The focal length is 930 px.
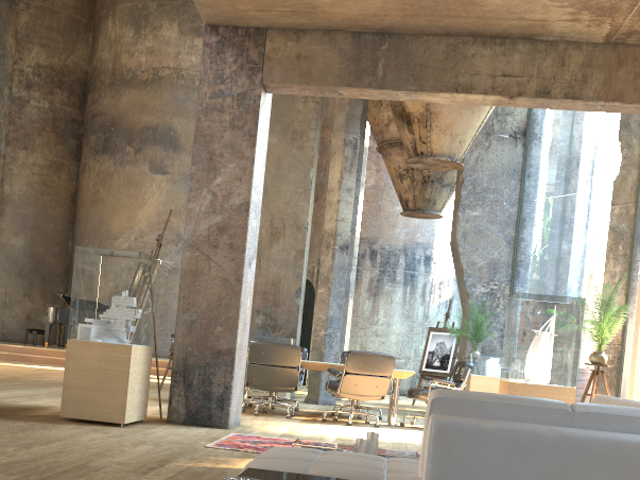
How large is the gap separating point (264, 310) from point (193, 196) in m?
7.00

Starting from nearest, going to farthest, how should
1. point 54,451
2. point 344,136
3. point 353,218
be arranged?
point 54,451 → point 344,136 → point 353,218

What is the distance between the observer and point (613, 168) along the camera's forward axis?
16.8m

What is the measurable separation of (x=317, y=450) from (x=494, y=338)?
11222 mm

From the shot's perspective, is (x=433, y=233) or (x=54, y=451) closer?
(x=54, y=451)

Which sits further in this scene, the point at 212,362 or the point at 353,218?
the point at 353,218

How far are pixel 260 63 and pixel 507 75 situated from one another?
2.30 m

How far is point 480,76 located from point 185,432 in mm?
4235

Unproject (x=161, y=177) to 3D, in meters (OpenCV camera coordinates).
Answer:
(-3.87, -1.51, 22.97)

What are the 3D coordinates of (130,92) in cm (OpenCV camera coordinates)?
(-471, -360, 2342)

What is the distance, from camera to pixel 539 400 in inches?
139

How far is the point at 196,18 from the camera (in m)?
23.5

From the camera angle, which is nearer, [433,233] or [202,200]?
[202,200]

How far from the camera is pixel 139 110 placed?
2326cm

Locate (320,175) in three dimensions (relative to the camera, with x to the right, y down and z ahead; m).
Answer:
(-0.02, -1.54, 23.22)

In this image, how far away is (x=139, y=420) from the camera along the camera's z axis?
27.6 ft

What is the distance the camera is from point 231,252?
8967 millimetres

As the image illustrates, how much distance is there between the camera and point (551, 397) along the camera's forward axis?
8.58 metres

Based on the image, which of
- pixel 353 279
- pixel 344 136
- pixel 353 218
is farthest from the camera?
pixel 353 279

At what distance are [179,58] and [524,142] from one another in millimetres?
10749

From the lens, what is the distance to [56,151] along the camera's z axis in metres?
24.4

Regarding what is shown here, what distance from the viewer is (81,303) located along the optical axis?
43.8 metres

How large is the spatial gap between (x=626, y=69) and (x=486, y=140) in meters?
6.54
